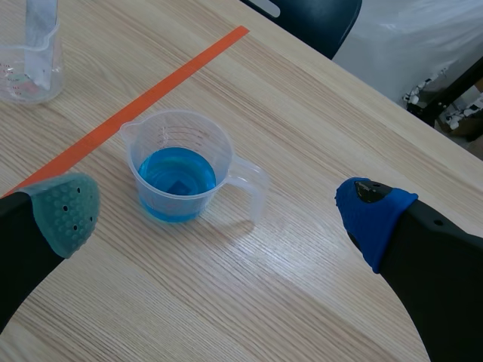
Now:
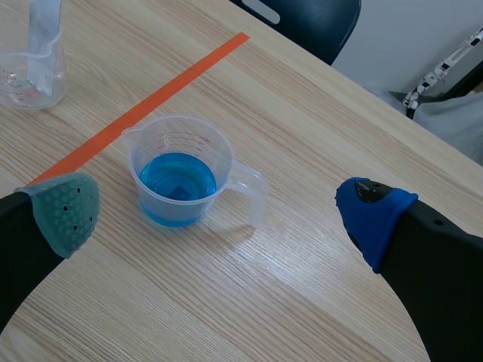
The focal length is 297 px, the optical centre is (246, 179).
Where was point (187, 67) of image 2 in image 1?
[186, 61]
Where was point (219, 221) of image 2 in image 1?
[219, 216]
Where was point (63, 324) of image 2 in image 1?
[62, 319]
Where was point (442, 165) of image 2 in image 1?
[443, 160]
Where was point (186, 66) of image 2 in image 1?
[186, 60]
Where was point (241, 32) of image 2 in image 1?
[241, 26]
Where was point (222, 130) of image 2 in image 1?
[222, 125]
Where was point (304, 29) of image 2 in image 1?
[305, 22]
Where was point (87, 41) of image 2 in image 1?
[85, 34]
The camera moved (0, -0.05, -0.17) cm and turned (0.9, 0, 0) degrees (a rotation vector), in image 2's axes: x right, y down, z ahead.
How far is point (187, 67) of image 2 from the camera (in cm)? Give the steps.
Same point in image 1: (186, 61)
Lens distortion: small
Corrected for the turn = (186, 61) rotated by (-0.9, 0, 0) degrees = (186, 66)
Parallax in x = 186 − 187 = -1 px, too small to triangulate
Depth by eye ≈ 44.6 cm
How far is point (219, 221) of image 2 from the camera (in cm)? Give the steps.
Same point in image 1: (219, 216)
Lens distortion: small
Corrected for the turn = (219, 216) rotated by (-0.9, 0, 0) degrees = (219, 221)
Parallax in x = 219 − 219 = 0 px, too small to triangulate
Depth by eye ≈ 34.0 cm
